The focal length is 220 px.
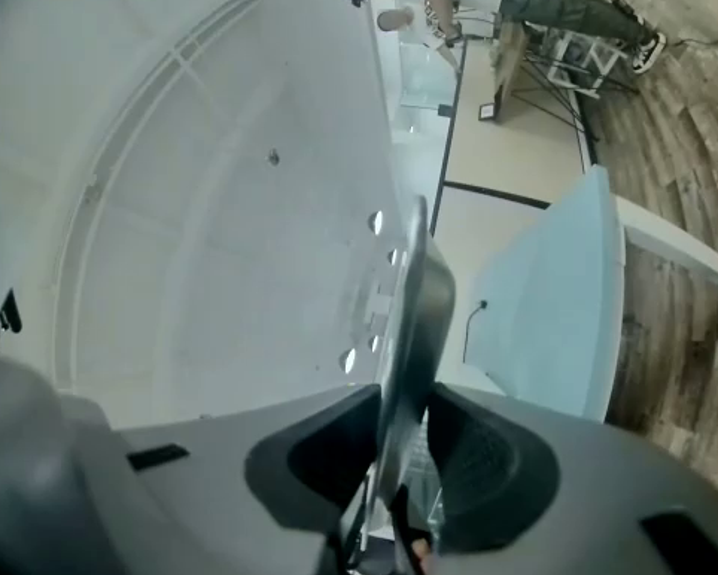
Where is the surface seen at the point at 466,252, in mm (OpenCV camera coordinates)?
(528, -171, 1007)

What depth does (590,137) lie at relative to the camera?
0.833 meters

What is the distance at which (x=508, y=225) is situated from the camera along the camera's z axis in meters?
0.967

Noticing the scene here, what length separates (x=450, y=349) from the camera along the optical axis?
3.173 ft

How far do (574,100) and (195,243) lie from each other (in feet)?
12.997

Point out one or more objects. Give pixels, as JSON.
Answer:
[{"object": "tray", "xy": [413, 319]}]

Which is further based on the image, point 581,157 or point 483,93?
point 483,93

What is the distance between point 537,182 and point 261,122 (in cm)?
340.8

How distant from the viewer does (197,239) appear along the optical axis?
8.033ft

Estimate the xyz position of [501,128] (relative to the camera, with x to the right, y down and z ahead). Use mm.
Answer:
(859, -1010, 1033)

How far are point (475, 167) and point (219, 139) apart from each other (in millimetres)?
2855

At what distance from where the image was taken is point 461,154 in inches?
42.64

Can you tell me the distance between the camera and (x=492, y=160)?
1034 millimetres

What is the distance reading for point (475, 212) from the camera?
3.340 ft

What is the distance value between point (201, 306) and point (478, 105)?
3.557 m

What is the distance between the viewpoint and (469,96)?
3.643ft
